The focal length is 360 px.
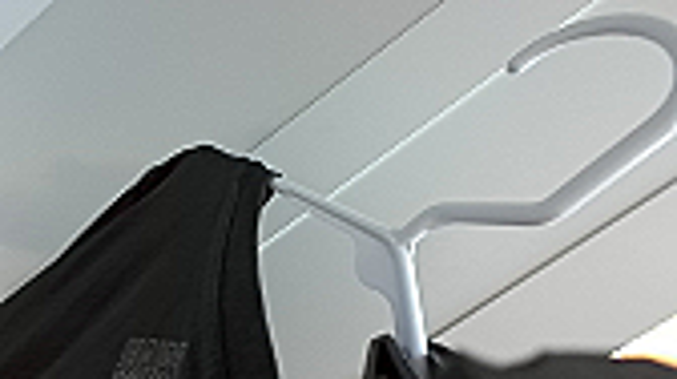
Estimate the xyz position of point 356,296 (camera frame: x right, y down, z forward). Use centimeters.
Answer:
(2.4, 10.3, 38.3)

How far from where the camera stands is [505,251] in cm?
35.4

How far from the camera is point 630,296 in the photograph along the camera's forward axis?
0.33 meters

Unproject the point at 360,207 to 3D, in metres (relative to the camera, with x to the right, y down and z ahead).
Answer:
(0.028, 0.009, 0.380)

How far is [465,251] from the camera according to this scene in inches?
14.26

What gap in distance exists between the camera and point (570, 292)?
0.34m

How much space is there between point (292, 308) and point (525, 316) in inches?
9.28

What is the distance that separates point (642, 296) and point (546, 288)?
3.16 inches

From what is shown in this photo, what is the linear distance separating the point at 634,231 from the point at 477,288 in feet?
0.49

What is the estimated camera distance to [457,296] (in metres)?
0.36

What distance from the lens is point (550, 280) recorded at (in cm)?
34.3

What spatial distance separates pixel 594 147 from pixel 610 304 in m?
0.15

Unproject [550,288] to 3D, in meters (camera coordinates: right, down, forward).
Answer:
(0.206, 0.085, 0.343)

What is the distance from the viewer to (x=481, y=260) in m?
0.36

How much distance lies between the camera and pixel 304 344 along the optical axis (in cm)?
39.1

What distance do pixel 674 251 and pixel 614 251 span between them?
4.8 cm

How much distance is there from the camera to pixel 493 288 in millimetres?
355
